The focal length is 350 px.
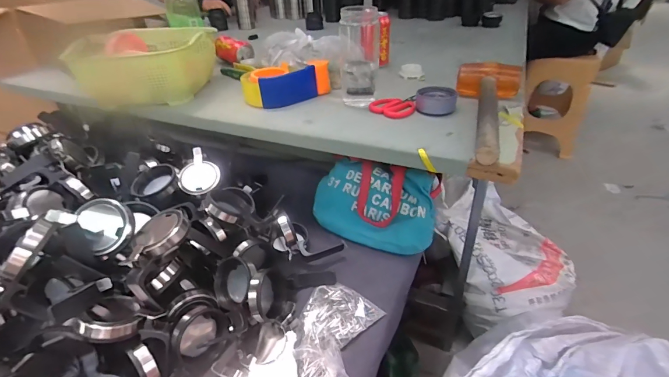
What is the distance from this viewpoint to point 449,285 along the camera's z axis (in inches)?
36.44

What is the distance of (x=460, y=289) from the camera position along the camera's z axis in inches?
33.52

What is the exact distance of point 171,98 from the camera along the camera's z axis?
2.251 ft

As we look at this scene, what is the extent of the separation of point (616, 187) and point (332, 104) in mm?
1510

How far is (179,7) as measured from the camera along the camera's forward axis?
2.764 ft

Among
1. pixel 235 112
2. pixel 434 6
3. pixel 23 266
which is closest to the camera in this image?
pixel 23 266

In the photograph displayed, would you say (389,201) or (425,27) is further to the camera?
(425,27)

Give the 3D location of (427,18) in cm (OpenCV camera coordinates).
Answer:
(32.6, -59.4, 123.8)

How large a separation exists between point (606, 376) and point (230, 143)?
744mm

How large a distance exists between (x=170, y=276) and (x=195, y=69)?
0.414 m

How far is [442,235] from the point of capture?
2.873 ft

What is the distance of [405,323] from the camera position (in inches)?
41.10

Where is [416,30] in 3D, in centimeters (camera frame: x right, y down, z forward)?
(29.1, -55.8, 124.4)

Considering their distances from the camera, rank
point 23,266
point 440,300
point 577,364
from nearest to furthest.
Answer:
point 23,266 < point 577,364 < point 440,300

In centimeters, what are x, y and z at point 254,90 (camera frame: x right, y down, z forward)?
(-14.7, -18.0, 64.5)

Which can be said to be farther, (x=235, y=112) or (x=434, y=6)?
(x=434, y=6)

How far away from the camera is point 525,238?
3.336 ft

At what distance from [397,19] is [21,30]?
1123 millimetres

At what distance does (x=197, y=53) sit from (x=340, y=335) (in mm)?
568

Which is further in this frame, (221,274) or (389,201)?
(389,201)

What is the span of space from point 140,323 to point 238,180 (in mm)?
349

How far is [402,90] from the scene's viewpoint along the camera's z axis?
2.333ft

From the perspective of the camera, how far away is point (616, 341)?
516 millimetres
